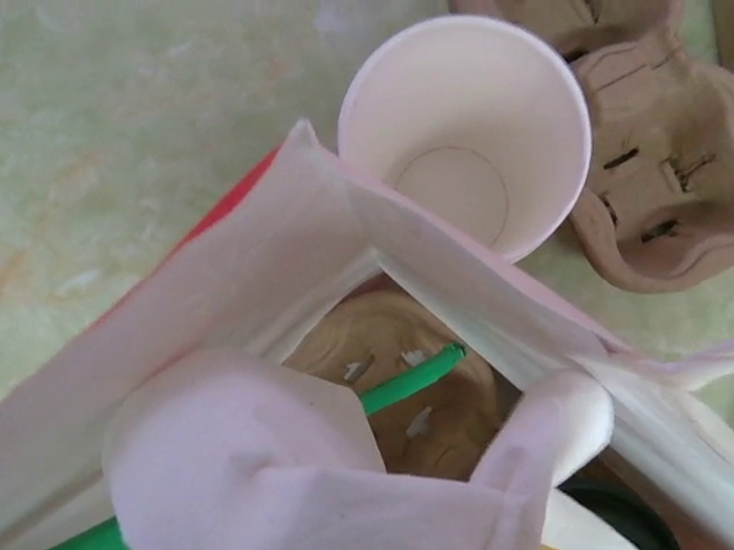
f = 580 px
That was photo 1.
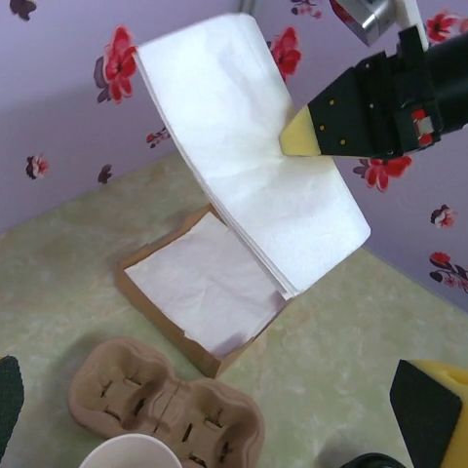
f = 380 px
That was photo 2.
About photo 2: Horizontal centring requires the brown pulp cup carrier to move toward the right.
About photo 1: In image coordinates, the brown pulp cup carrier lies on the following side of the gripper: right.
